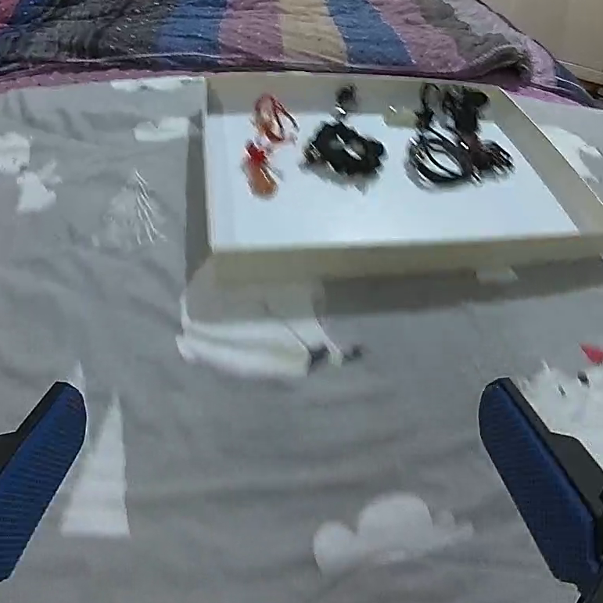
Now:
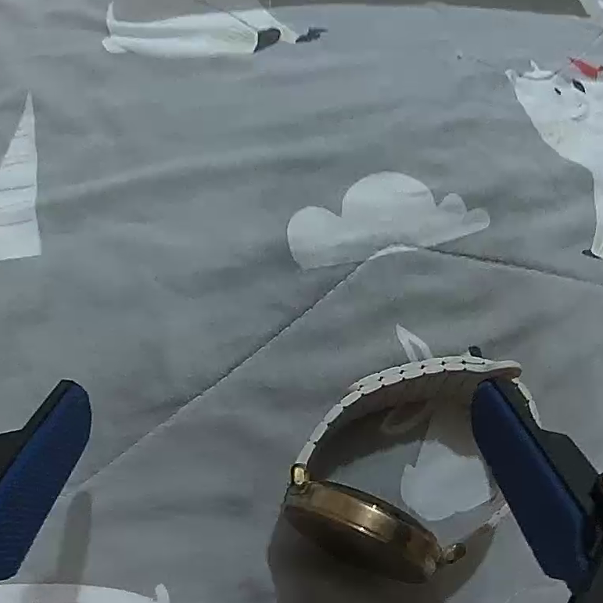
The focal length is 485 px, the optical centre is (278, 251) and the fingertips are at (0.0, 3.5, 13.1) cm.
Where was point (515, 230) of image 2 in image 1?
[493, 535]
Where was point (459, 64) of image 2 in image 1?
[476, 376]
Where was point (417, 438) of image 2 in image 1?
out of view
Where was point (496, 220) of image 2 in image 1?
[478, 529]
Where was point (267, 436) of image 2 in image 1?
out of view
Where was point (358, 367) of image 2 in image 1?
out of view
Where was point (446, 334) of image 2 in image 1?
out of view
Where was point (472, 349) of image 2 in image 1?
out of view
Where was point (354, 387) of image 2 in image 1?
out of view
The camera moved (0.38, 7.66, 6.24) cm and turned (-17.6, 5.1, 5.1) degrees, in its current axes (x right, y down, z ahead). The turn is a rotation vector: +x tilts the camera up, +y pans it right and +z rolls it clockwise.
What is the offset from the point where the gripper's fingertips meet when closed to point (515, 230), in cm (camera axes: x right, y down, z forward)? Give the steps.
Same point in image 1: (493, 535)
Lens distortion: too large to triangulate
Estimated depth: about 17.8 cm
Right of the camera: about 9.5 cm
Down from the camera: about -0.9 cm
Offset = (right, down, depth) - fingertips = (9.5, -0.9, 17.8) - (0.0, 3.5, 13.1) = (9.5, -4.4, 4.7) cm
Between the fingers? no
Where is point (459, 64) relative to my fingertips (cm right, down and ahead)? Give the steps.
Same point in image 1: (476, 376)
Lens distortion: too large to triangulate
Estimated depth: about 22.3 cm
Right of the camera: about 9.3 cm
Down from the camera: about -9.6 cm
Offset = (right, down, depth) - fingertips = (9.3, -9.6, 22.3) - (0.0, 3.5, 13.1) = (9.3, -13.1, 9.2) cm
Between the fingers? no
